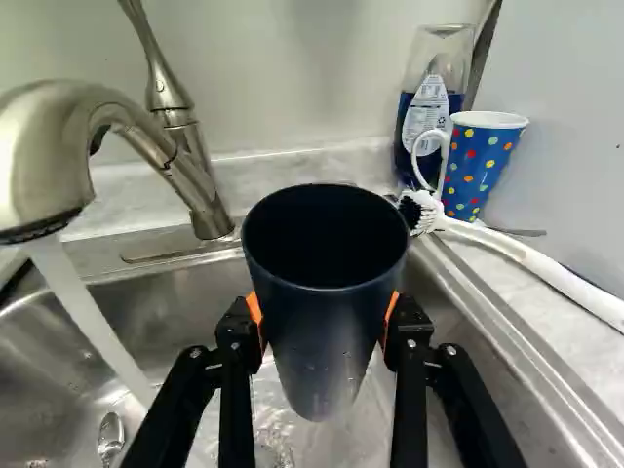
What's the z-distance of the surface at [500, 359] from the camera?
208 millimetres
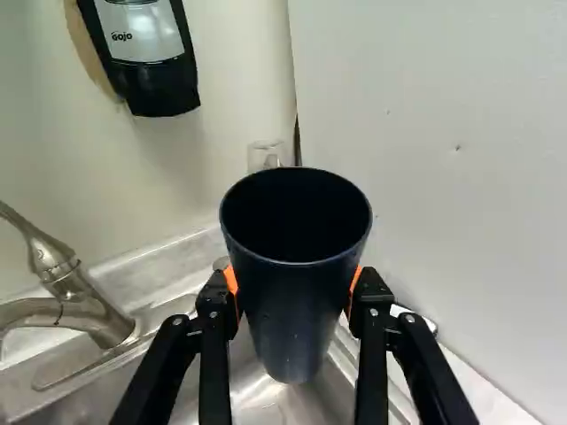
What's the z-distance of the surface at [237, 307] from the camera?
147 millimetres
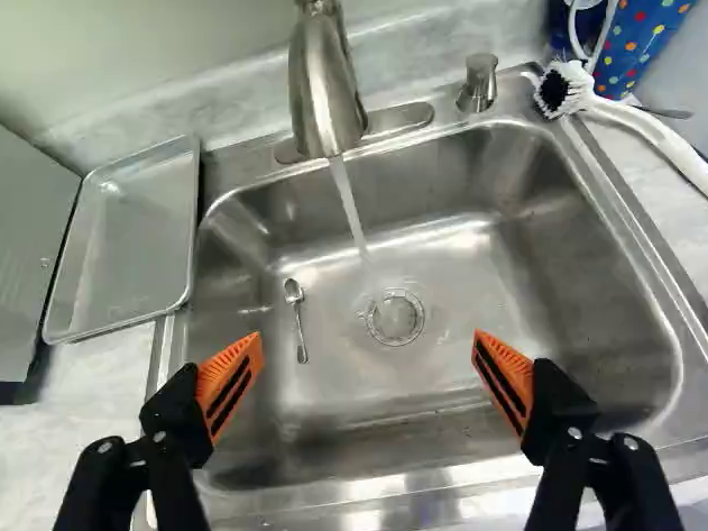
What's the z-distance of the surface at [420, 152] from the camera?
423 millimetres
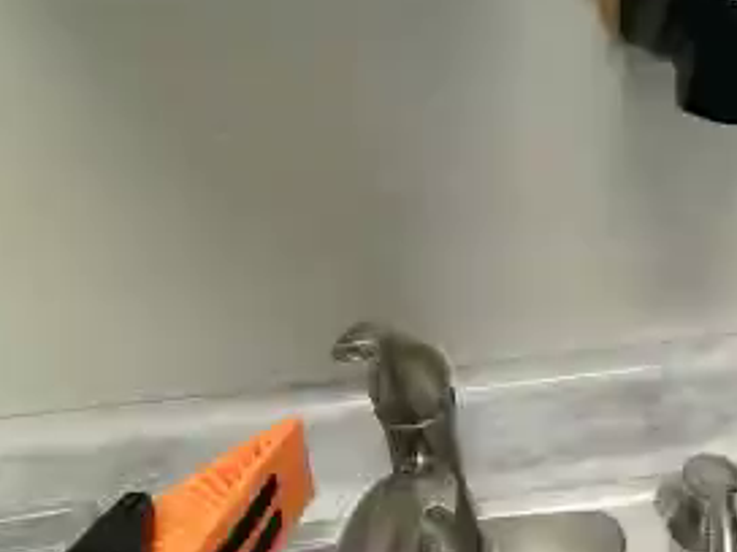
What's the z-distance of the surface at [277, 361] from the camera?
522 millimetres
